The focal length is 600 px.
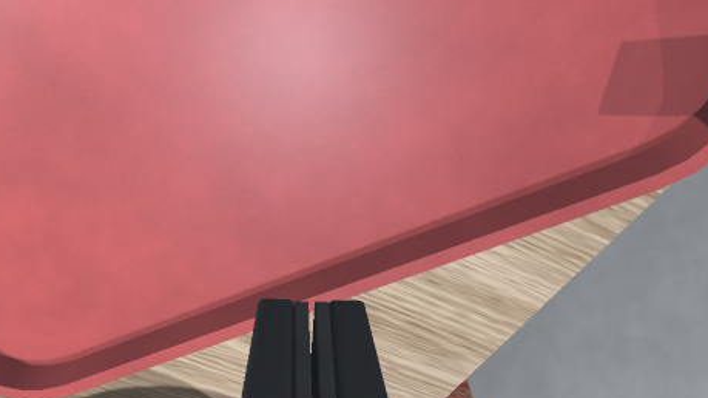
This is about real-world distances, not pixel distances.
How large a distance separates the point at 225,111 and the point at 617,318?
0.58 meters

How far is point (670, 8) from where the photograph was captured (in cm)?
18.6

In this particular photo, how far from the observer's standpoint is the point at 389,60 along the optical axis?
187 millimetres

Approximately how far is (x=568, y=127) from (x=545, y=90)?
0.69 inches

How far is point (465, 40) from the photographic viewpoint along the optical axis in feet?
0.61

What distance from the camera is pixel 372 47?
18.4cm

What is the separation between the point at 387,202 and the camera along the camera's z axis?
0.22 metres

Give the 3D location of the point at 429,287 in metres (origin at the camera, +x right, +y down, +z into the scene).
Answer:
(0.031, 0.036, 0.251)

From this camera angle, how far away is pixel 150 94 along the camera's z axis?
18.5 cm

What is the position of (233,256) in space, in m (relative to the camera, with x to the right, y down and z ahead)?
(-0.046, 0.022, 0.228)

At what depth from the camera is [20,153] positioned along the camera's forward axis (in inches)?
7.60

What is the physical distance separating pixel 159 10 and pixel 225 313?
0.12 meters

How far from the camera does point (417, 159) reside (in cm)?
20.9

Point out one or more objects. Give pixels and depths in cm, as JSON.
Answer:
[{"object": "tray", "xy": [244, 104], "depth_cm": 19.1}]
